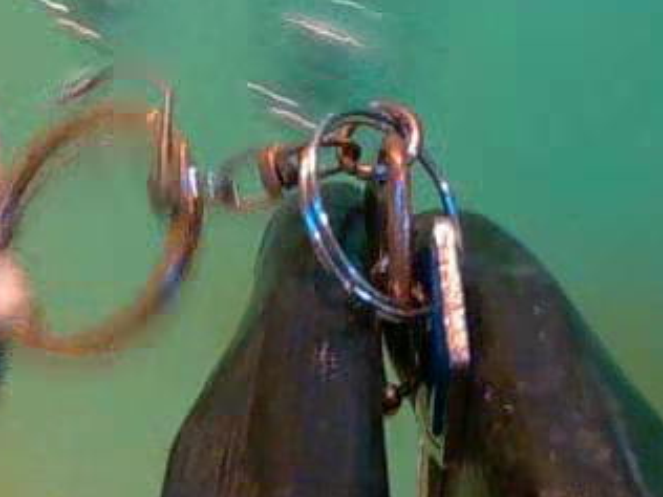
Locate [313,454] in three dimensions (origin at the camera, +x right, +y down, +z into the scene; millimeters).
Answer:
(-1, 15, 63)

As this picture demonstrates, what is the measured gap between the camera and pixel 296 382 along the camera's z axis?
0.221 feet

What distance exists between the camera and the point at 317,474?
6.2 cm

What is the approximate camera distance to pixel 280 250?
84mm

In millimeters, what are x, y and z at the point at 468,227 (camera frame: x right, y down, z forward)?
(14, -2, 87)

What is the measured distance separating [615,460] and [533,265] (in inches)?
0.89

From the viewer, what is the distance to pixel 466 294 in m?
0.078

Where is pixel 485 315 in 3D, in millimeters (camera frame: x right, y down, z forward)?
(13, 6, 75)

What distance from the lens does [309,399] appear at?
6.6 cm

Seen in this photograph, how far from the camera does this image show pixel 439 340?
0.075m

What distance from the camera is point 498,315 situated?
0.244 feet

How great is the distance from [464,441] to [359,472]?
14 mm

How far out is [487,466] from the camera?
0.068 metres

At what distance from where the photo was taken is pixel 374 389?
70 mm
